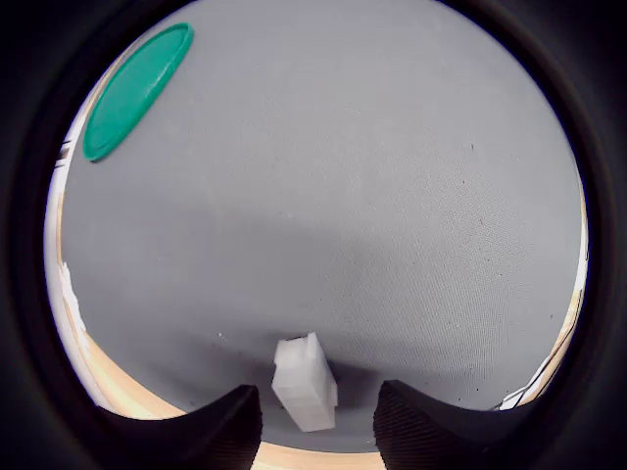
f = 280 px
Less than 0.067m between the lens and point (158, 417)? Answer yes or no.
no
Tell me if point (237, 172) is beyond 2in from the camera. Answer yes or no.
yes
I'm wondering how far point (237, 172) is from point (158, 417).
I'd say 163mm.
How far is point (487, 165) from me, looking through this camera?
I'd estimate 69mm.
